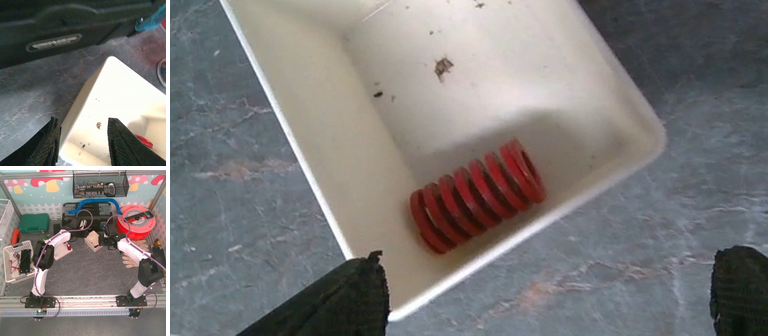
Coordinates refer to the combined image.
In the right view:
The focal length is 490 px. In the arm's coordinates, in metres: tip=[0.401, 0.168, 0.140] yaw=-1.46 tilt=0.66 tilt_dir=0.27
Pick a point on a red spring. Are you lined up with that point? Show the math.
Red spring: at (479, 194)
Where the gripper would land if lowered vertically: (574, 236)
Error right in the picture ≈ -0.037 m
Error up in the picture ≈ 0.018 m
Picture right, in the arm's axes = (cos(yaw), sin(yaw)) = (cos(-1.46), sin(-1.46)) = (0.111, -0.994)
Picture up, in the arm's axes = (-sin(yaw), cos(yaw)) = (0.994, 0.111)
Move = error right * picture right + error up * picture up = -0.037 * (0.111, -0.994) + 0.018 * (0.994, 0.111) = (0.014, 0.039) m
New position = tip + move = (0.401, 0.168) + (0.014, 0.039) = (0.415, 0.207) m
Distance to move = sqrt(0.014^2 + 0.039^2) = 0.041 m
Lined up (within 0.02 m)? 0.041 >= 0.02, so no
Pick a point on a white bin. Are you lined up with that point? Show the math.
White bin: at (287, 80)
Where the gripper would land if lowered vertically: (574, 236)
Error right in the picture ≈ -0.102 m
Error up in the picture ≈ 0.060 m
Picture right, in the arm's axes = (cos(yaw), sin(yaw)) = (cos(-1.46), sin(-1.46)) = (0.111, -0.994)
Picture up, in the arm's axes = (-sin(yaw), cos(yaw)) = (0.994, 0.111)
Move = error right * picture right + error up * picture up = -0.102 * (0.111, -0.994) + 0.060 * (0.994, 0.111) = (0.048, 0.108) m
New position = tip + move = (0.401, 0.168) + (0.048, 0.108) = (0.449, 0.276) m
Distance to move = sqrt(0.048^2 + 0.108^2) = 0.118 m
Lined up (within 0.02 m)? 0.118 >= 0.02, so no
